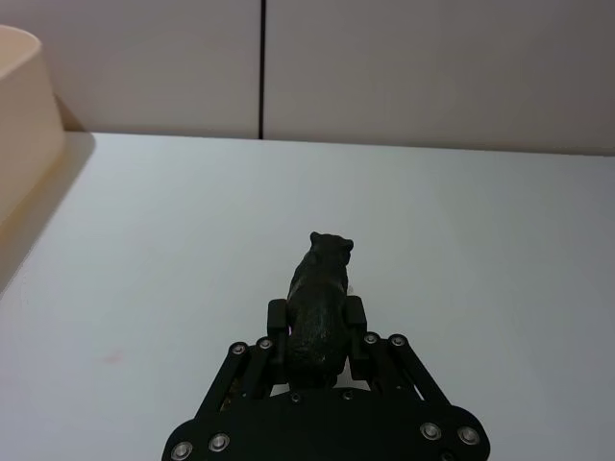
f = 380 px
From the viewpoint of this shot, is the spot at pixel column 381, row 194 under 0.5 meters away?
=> Yes
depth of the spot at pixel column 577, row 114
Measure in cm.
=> I'd say 34.9 centimeters.
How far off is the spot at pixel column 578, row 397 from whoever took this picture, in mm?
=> The depth is 189 millimeters.
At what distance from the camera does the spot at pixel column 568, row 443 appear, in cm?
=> Looks like 17.3 centimeters.
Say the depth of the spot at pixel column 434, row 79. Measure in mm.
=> The spot at pixel column 434, row 79 sits about 315 millimeters away.
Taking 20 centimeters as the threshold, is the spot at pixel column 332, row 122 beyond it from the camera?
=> Yes
